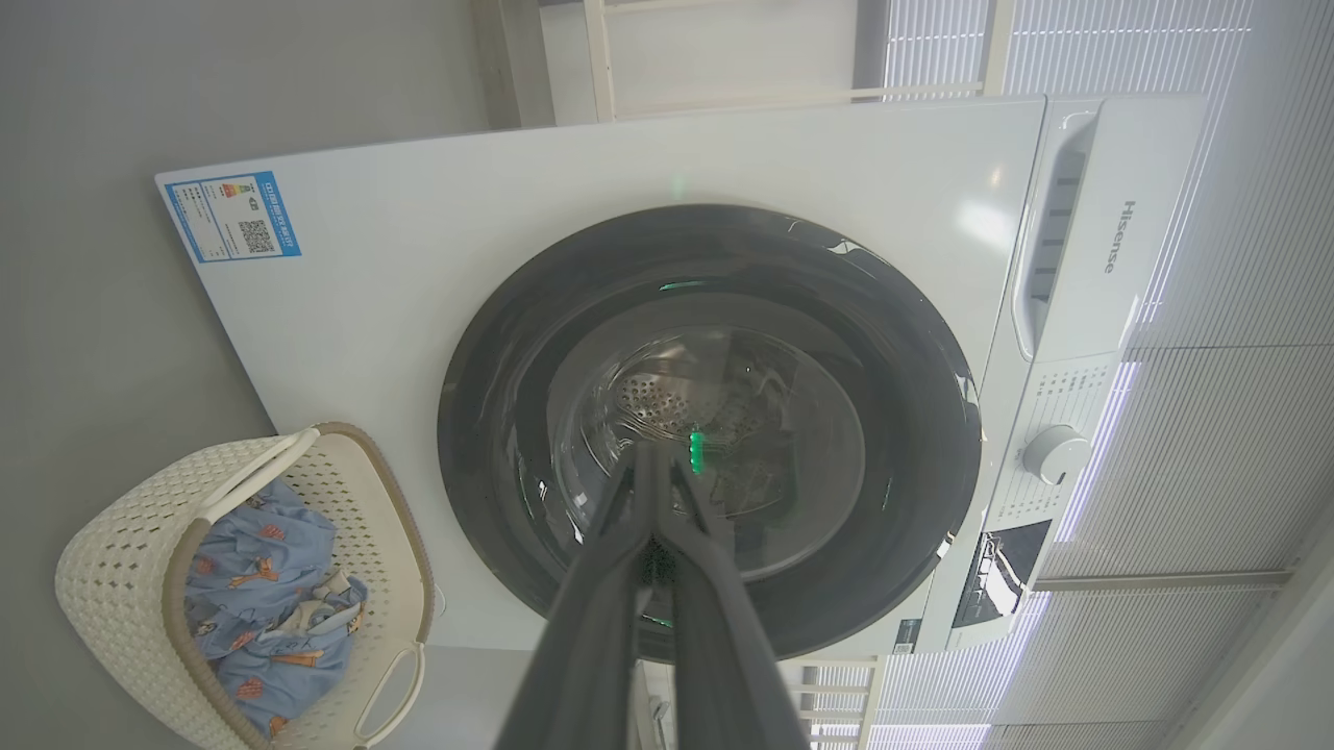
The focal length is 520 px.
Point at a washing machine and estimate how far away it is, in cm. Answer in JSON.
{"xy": [817, 293], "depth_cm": 36.9}
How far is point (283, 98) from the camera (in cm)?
52.8
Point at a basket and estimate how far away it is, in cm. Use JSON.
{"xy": [122, 566], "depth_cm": 31.0}
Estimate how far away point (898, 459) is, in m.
0.431
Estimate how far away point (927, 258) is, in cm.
37.4
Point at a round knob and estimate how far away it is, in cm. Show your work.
Location: (1058, 454)
Edge pixels: (1036, 475), (1078, 433)
Size in the image = sqrt((1078 - 1036)^2 + (475 - 433)^2) = 59 px
Real size: about 4.9 cm
Distance = focal length * real size / size in the image = 520 * 4.9 / 59 = 43.2 cm
